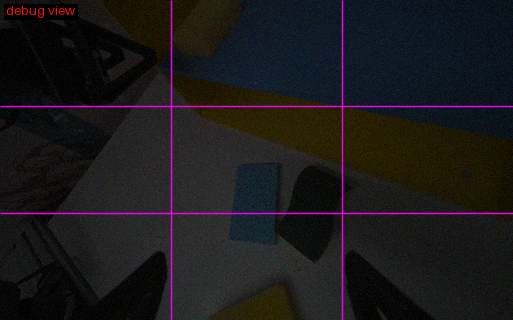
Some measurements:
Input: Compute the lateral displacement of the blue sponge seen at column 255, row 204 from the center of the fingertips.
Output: Left by 0.3 centimeters.
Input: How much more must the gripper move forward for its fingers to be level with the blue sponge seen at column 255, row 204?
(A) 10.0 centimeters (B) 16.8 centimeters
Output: B
